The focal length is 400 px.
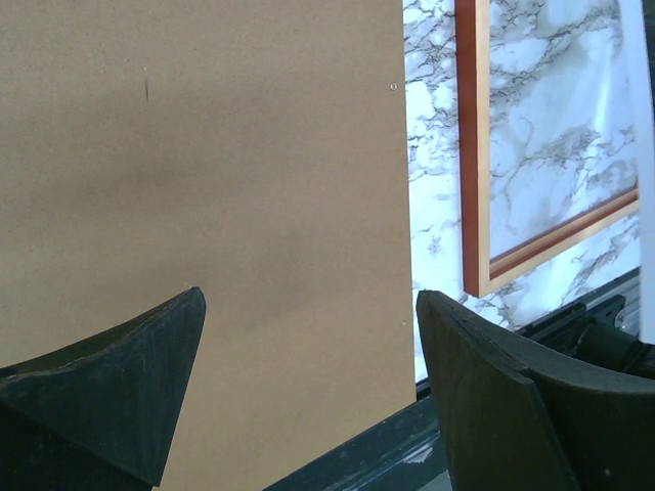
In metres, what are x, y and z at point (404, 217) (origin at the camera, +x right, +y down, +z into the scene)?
(0.059, -0.026, 0.320)

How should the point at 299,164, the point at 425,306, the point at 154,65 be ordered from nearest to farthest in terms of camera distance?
1. the point at 425,306
2. the point at 154,65
3. the point at 299,164

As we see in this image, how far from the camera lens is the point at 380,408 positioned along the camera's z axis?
0.370 meters

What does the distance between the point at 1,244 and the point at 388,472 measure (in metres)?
0.387

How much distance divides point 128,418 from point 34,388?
33 mm

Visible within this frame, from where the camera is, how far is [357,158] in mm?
280

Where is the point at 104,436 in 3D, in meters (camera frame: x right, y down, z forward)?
(-0.047, 0.039, 0.083)

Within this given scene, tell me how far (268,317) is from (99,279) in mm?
108

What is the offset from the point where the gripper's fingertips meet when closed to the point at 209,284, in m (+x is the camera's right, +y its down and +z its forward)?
(-0.070, 0.003, 0.103)

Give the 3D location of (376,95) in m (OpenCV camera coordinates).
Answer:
(0.031, -0.106, 0.273)

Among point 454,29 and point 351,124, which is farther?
point 454,29

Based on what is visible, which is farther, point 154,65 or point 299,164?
point 299,164

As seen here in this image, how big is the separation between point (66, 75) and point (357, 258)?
20.7cm

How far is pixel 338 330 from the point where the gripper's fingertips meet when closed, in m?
0.173

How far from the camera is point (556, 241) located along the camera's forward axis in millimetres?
434

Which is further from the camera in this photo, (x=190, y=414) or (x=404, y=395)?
(x=404, y=395)

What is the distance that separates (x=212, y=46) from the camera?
212 mm

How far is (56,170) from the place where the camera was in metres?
0.195

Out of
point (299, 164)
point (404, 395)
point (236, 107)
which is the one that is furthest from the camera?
point (404, 395)

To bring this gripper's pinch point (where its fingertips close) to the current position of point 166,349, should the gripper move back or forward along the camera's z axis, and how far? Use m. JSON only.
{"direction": "back", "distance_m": 0.034}

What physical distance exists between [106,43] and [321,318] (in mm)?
214

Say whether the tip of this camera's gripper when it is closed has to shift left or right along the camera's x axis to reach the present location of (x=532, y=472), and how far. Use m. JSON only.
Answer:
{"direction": "right", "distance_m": 0.043}

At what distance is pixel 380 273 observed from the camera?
0.323 m

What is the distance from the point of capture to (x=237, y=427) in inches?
11.64

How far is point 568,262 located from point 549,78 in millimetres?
224

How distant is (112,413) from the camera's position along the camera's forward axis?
85mm

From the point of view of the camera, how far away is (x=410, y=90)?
11.42 inches
